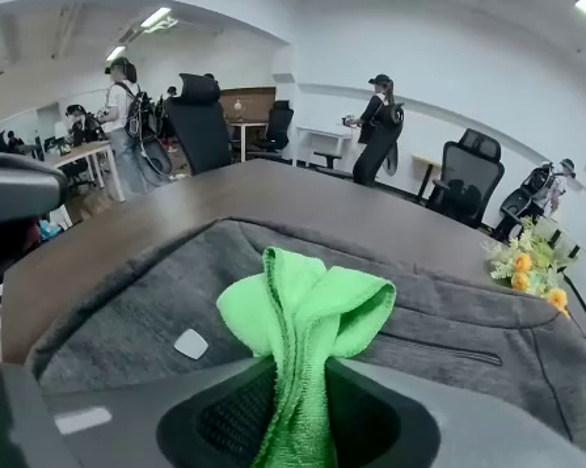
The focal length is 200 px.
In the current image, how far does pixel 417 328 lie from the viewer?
0.423 feet

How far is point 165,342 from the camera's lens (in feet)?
0.390

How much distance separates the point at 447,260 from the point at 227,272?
0.365 metres

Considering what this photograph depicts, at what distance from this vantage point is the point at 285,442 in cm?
6.8

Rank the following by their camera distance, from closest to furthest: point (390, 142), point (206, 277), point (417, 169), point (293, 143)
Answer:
point (206, 277), point (390, 142), point (417, 169), point (293, 143)

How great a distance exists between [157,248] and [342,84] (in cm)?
356.4

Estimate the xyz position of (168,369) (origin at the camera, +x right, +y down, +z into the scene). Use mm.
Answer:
(-88, 90, 105)

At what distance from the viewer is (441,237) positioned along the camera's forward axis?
1.213 feet

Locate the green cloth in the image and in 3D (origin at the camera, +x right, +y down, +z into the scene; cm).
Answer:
(299, 315), at (0.3, 4.1, 9.4)

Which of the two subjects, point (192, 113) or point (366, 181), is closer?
point (192, 113)

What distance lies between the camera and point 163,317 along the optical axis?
13.2 centimetres

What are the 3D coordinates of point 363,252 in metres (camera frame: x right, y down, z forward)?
(0.073, 0.018, 0.196)

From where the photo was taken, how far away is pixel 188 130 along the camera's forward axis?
0.977 metres

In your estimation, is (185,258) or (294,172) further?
(294,172)

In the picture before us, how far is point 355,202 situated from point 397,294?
33.7 centimetres

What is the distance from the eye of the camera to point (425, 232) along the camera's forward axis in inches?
14.90

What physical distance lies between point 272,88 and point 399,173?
2648 mm

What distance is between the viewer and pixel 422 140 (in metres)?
2.494
